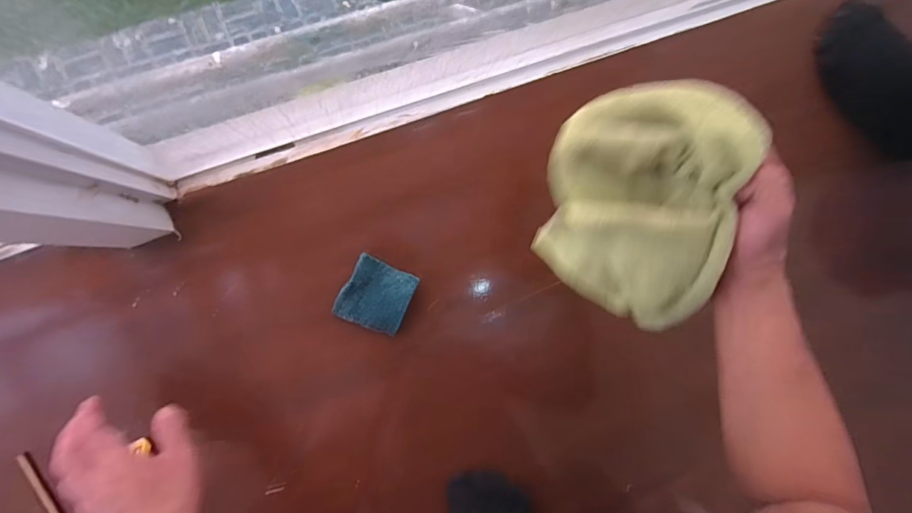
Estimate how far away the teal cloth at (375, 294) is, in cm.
46.0
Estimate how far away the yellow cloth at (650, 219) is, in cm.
34.9
